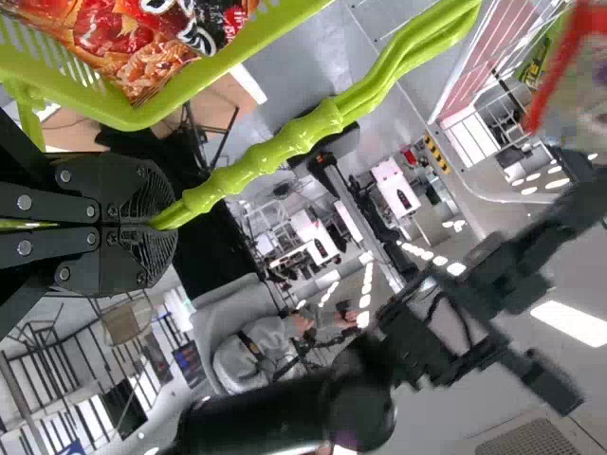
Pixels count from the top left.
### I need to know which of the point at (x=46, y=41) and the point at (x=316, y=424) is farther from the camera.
point at (x=316, y=424)

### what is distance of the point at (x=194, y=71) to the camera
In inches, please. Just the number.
13.8

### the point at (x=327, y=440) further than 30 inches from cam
no

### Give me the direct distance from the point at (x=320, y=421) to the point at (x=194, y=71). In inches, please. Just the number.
13.8

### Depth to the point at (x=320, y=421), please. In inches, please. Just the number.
13.6

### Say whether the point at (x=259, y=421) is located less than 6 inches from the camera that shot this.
no

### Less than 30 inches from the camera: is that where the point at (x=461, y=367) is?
yes

